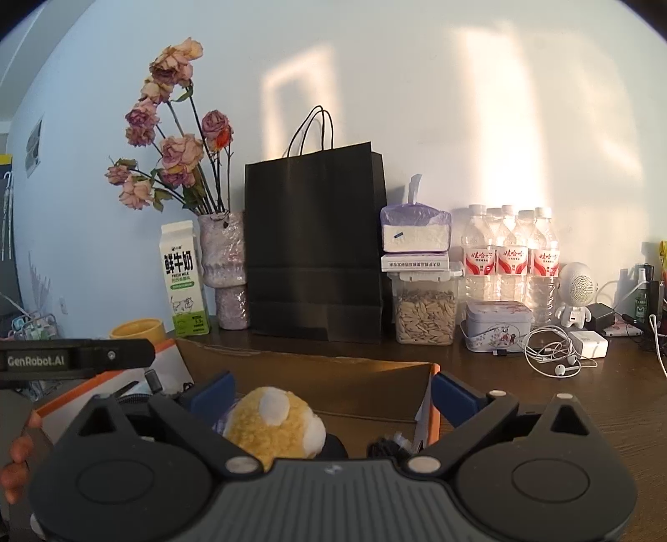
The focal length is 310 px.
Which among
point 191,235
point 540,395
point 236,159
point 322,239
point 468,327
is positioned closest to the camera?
point 540,395

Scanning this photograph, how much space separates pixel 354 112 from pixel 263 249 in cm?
33.0

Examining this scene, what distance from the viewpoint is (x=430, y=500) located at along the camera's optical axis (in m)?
0.045

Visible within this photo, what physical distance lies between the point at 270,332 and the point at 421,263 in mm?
317

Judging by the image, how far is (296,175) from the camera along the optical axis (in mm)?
512

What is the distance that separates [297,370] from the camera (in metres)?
0.319

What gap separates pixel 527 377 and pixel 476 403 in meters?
0.336

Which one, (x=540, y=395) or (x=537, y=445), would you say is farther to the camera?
(x=540, y=395)

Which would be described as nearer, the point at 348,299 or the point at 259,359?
the point at 259,359

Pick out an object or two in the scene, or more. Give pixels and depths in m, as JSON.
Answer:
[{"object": "fluffy yellow plush toy", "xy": [274, 425], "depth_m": 0.171}, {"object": "small tin", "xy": [498, 323], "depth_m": 0.427}]

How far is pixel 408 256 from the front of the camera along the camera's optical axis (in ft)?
1.428

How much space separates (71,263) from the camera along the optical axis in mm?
1035

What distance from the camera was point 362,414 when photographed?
12.31 inches

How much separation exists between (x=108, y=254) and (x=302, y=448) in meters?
1.117

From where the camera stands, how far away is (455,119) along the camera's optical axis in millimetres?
481

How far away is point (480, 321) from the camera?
43.4cm

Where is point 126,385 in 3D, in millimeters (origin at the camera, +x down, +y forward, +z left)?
(98, 290, 240)

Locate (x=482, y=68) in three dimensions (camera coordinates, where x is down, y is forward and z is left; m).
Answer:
(-0.457, 0.427, -0.291)
